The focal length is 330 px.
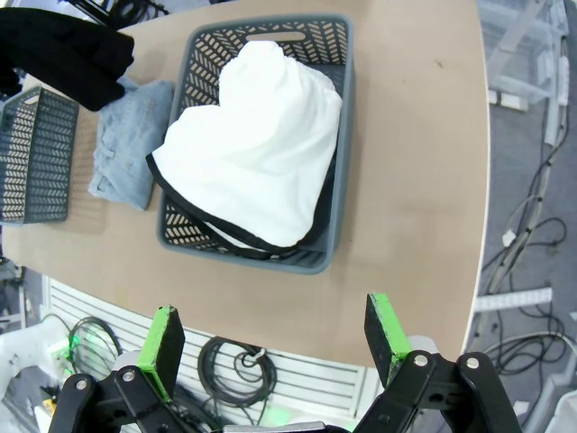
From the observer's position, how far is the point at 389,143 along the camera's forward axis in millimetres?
434

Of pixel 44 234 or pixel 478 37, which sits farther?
pixel 44 234

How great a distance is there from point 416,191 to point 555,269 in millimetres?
1199

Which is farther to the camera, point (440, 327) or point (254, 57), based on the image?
point (440, 327)

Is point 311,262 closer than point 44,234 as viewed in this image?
Yes

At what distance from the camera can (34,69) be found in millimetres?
332

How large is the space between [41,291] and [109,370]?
1.701m

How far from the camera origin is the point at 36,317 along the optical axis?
190.3 cm

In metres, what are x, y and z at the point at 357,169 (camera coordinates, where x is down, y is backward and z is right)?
(-0.077, -0.448, 0.097)

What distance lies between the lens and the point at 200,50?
0.406 metres

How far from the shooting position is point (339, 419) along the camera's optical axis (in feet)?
1.941

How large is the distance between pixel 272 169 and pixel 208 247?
0.427 ft

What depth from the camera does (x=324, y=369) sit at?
0.604 metres

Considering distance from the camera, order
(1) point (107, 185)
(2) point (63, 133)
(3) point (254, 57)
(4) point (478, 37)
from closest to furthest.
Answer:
1. (3) point (254, 57)
2. (4) point (478, 37)
3. (1) point (107, 185)
4. (2) point (63, 133)

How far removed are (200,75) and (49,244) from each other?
569 millimetres

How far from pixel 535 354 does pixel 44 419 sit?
79.58 inches

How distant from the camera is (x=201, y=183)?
1.087ft

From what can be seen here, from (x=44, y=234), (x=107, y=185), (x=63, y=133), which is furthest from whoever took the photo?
(x=44, y=234)

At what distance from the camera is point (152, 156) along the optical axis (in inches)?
13.73

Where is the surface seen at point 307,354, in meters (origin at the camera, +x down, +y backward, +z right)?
(0.195, -0.467, 0.030)

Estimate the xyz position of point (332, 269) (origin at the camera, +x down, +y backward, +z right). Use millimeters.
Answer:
(64, -458, 63)

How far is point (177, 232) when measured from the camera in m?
0.422

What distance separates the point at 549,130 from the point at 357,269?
1.305 m
